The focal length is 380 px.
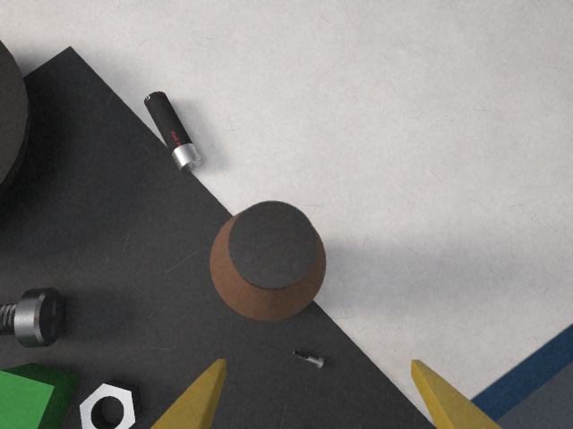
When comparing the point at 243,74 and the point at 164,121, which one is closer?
the point at 164,121

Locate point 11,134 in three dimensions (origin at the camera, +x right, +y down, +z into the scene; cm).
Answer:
(-20.8, -6.1, 28.9)

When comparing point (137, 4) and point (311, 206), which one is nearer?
point (311, 206)

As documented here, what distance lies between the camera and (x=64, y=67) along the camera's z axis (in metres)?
0.316

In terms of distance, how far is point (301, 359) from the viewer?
27.6 cm

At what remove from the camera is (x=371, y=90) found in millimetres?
334

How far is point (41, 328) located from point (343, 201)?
0.225m

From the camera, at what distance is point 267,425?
10.39 inches

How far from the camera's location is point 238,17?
341 mm

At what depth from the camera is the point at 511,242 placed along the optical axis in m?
0.310

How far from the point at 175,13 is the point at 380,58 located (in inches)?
7.32

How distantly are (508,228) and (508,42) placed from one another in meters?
0.179

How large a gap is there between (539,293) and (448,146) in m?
0.138

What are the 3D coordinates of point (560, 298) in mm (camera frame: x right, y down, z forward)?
(216, 66, 302)

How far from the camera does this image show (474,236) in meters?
0.309

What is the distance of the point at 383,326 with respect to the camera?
28.7 cm

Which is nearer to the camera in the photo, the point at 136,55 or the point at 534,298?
the point at 534,298

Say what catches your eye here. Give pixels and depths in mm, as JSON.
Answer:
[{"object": "bolt", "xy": [310, 358], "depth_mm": 271}, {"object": "battery", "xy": [173, 131], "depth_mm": 290}, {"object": "block", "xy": [34, 397], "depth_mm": 228}, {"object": "bottle", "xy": [268, 261], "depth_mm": 127}, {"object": "nut", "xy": [96, 401], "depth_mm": 244}]
